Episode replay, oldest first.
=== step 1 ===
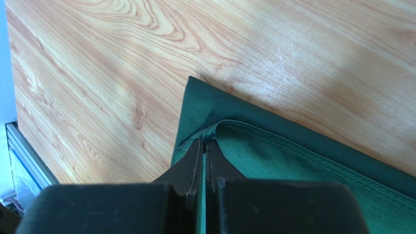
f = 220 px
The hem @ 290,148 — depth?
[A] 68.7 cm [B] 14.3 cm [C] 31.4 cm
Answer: B
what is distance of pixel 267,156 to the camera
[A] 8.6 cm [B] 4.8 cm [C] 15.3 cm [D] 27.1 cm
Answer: C
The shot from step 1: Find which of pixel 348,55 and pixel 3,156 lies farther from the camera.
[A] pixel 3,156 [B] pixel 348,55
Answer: A
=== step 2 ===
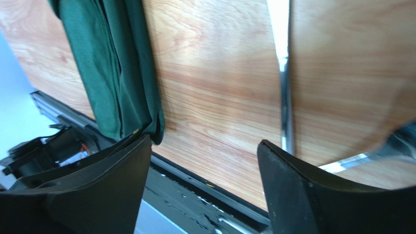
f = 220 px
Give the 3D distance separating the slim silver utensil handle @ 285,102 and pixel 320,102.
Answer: 2.1 cm
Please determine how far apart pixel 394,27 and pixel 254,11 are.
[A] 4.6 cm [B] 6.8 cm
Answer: B
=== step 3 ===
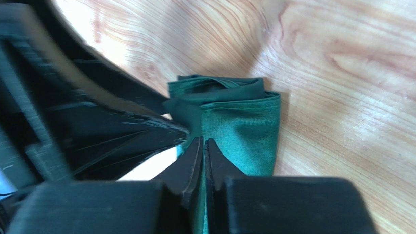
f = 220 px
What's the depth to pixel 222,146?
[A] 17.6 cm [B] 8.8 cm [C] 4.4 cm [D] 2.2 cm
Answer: A
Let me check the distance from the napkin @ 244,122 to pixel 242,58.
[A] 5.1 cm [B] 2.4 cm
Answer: A
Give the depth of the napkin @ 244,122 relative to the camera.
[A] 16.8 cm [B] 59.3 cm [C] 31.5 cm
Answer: A
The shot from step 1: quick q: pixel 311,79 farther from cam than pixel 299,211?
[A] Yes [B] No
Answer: A
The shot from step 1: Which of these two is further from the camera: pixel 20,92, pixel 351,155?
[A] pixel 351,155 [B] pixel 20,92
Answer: B
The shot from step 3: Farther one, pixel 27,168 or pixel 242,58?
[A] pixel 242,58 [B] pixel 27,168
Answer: A
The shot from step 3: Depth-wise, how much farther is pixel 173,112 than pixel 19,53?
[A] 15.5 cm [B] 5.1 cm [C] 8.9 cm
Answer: C
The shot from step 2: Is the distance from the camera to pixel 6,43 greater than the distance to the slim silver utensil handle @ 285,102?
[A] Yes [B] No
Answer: A
